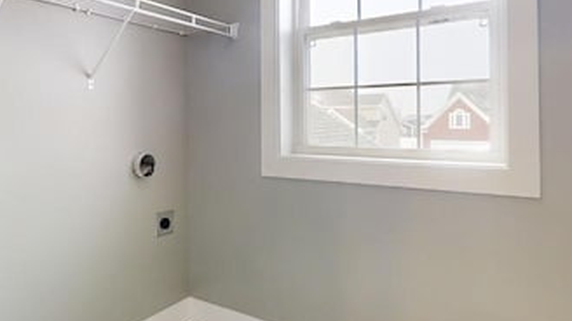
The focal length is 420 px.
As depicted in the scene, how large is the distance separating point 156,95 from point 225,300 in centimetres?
108

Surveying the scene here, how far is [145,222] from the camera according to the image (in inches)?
80.0

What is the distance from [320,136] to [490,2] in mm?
882

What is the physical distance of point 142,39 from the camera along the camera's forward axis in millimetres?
1911

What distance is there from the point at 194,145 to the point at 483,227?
4.52ft

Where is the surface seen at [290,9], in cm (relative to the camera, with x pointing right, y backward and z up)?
(2, -196, 73)

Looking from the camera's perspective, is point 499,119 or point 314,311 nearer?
point 499,119

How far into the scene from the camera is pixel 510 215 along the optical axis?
1.51 metres

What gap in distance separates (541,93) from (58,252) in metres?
1.84

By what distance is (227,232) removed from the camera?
2135 mm

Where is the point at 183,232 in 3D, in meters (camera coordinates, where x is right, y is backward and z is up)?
(-0.55, -2.25, -0.37)

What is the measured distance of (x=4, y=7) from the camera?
4.49 ft

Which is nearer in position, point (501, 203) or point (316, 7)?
point (501, 203)

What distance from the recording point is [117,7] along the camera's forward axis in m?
1.66

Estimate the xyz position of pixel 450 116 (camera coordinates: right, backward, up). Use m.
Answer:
(0.64, -1.68, 0.18)

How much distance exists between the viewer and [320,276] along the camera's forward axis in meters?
1.91

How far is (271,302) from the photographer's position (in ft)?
6.72

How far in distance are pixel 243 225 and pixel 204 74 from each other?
0.79 metres

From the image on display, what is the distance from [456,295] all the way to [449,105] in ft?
2.31

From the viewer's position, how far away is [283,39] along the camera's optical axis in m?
1.92

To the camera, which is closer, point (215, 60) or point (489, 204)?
point (489, 204)
